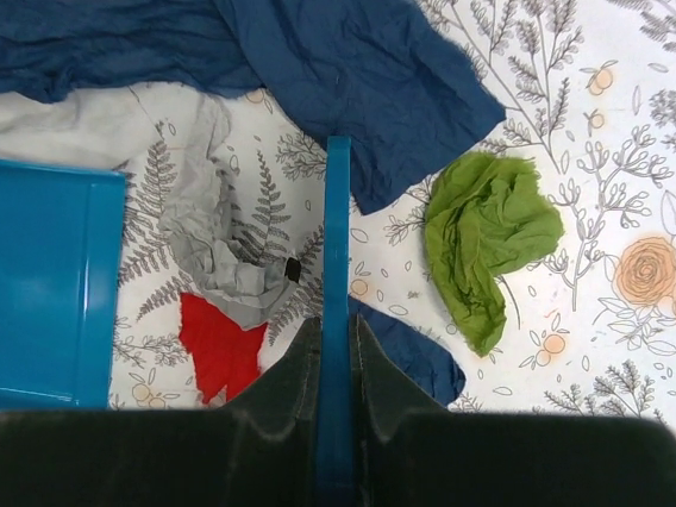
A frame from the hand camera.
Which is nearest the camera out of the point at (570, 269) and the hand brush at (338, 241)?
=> the hand brush at (338, 241)
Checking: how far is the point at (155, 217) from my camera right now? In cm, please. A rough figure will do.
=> 22 centimeters
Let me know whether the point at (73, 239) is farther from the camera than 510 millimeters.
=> no
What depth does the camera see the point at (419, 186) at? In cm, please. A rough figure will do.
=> 23 centimeters
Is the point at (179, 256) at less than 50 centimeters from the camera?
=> yes
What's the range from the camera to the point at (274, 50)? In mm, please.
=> 193 millimeters
